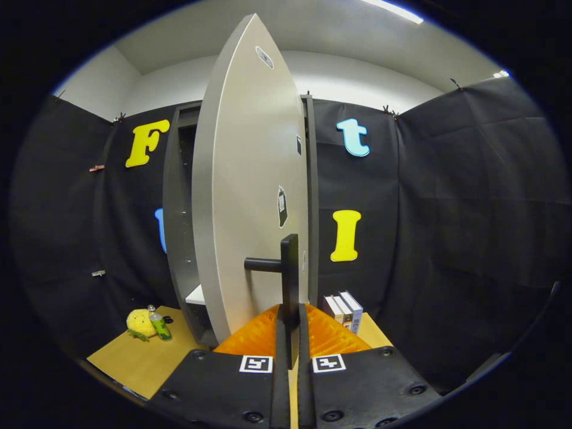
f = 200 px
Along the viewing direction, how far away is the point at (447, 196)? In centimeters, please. 71.2 centimeters
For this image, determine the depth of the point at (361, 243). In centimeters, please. 100.2 centimeters
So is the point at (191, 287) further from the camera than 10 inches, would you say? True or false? true
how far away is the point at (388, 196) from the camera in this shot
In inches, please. 40.1 inches
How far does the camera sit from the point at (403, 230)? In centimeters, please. 98.8 centimeters
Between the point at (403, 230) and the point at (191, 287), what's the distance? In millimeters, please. 1095 millimeters
